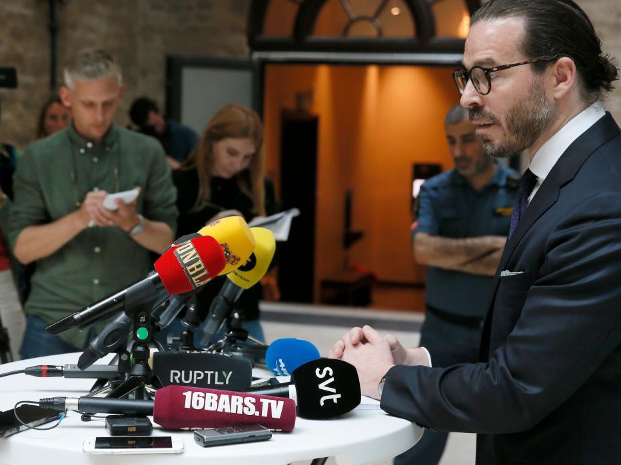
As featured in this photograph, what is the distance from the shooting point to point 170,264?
5.15 feet

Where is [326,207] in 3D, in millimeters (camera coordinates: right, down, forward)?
(229, -372, 12343)

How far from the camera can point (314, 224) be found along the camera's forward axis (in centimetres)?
1061

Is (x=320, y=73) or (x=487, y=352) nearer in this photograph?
(x=487, y=352)

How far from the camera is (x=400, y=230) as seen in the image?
13.2 metres

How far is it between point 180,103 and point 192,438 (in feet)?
23.7

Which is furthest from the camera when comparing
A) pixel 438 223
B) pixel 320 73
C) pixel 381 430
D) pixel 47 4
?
pixel 320 73

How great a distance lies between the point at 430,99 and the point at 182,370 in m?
12.0

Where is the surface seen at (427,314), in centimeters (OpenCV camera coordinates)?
(46, 33, 333)

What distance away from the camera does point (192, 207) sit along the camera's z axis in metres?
3.27

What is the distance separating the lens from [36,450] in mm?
1410

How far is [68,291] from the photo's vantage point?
2827 mm

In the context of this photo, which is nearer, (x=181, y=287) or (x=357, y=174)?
(x=181, y=287)

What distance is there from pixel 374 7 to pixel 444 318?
20.5 feet

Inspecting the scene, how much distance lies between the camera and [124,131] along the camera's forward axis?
9.99 ft

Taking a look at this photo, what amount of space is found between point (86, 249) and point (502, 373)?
6.02ft

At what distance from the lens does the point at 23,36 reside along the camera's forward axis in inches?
303

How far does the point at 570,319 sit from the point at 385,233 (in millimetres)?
11910

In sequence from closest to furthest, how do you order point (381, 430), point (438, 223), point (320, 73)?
point (381, 430), point (438, 223), point (320, 73)

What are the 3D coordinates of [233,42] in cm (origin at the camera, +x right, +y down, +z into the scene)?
(-83, -206, 905)

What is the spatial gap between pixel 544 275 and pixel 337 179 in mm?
11561

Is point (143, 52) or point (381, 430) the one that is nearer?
point (381, 430)

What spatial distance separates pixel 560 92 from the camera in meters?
1.51
